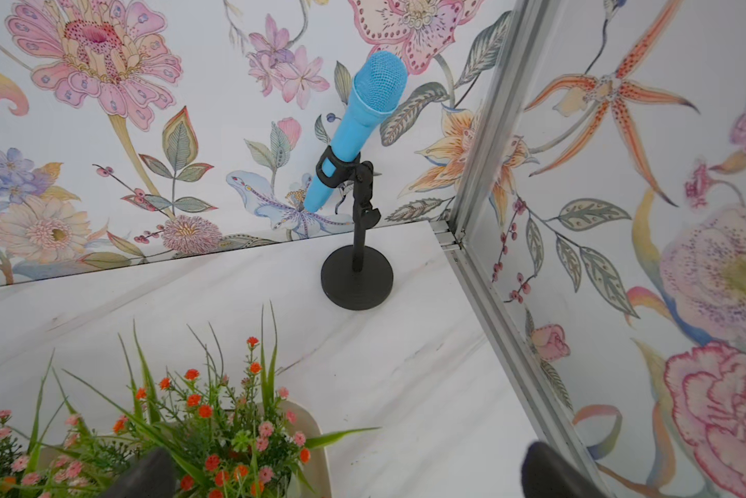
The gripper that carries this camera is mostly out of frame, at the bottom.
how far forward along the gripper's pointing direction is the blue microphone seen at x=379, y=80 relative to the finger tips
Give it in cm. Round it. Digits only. 28
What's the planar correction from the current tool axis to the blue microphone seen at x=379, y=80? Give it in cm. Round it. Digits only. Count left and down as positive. (-3, -9)
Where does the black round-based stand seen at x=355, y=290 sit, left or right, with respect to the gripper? right
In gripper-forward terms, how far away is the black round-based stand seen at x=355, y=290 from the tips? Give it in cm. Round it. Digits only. 39
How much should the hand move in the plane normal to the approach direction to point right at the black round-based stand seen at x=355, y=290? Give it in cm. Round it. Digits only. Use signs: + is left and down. (-1, 16)
